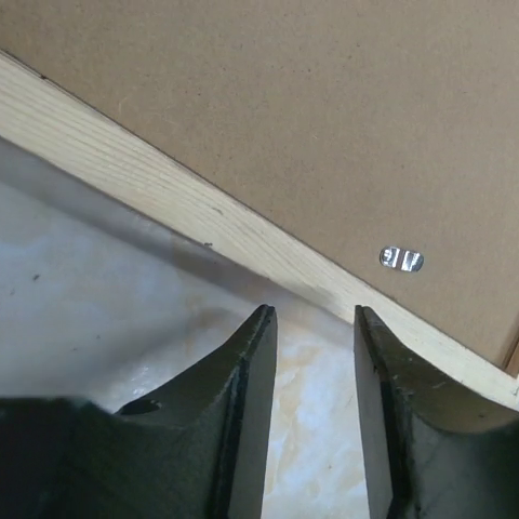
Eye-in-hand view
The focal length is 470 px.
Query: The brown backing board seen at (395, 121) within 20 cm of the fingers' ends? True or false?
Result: true
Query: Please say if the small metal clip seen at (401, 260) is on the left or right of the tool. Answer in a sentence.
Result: To grasp the small metal clip seen at (401, 260), the jaws have to slide right.
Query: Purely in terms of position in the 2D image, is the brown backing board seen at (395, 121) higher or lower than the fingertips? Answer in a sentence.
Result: The brown backing board seen at (395, 121) is higher in the 2D image.
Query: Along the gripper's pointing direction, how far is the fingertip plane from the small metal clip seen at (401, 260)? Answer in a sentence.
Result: The remaining forward travel before the fingers are even with the small metal clip seen at (401, 260) is 3.8 cm.
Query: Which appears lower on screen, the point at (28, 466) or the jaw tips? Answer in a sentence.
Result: The point at (28, 466) is lower in the photo.
